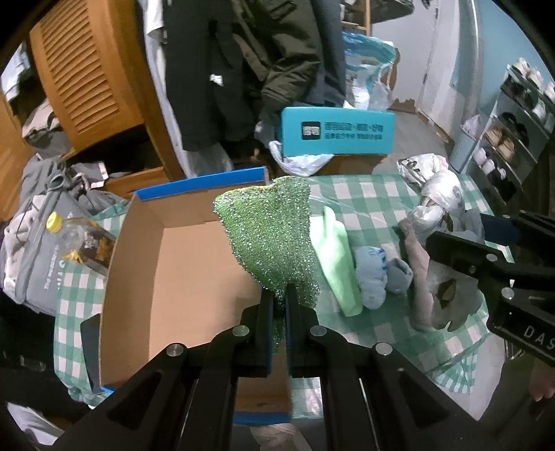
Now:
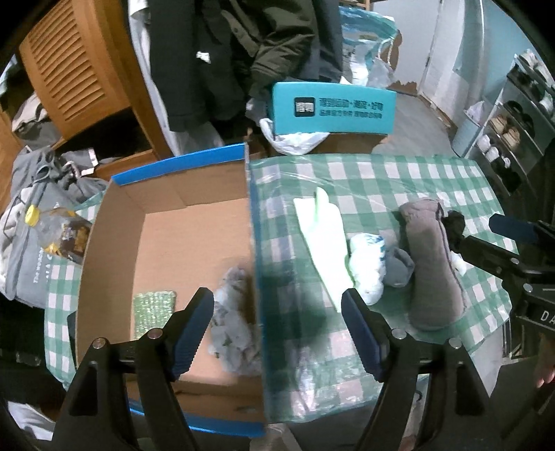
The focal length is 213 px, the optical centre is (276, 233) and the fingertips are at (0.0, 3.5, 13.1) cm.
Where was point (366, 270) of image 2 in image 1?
[370, 278]
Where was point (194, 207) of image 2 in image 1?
[212, 223]
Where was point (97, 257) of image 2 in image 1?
[121, 267]
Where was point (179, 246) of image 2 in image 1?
[198, 259]
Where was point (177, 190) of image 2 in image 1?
[197, 207]
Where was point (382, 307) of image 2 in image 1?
[384, 311]
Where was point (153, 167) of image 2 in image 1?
[176, 184]
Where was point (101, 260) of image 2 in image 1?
[124, 269]
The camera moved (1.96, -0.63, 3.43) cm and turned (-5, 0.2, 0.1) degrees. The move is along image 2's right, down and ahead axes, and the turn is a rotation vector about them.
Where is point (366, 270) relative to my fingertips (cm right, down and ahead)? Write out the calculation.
Match in image 1: (370, 278)
Lens distortion: too large to triangulate
Depth ≈ 24.3 cm
Right of the camera ≈ 11.2 cm
Down from the camera ≈ 4.5 cm
From the fingertips = (right, down, depth) - fingertips = (11.2, 4.5, 24.3) - (0.0, 3.5, 13.1) = (11.2, 1.0, 11.2) cm
Between the fingers? no
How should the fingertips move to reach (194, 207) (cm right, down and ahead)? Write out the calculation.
Match in image 1: (212, 223)
Lens distortion: too large to triangulate
Depth ≈ 34.0 cm
Right of the camera ≈ -13.8 cm
Down from the camera ≈ -4.4 cm
From the fingertips = (right, down, depth) - fingertips = (-13.8, -4.4, 34.0) - (0.0, 3.5, 13.1) = (-13.8, -7.9, 20.9) cm
Between the fingers? no
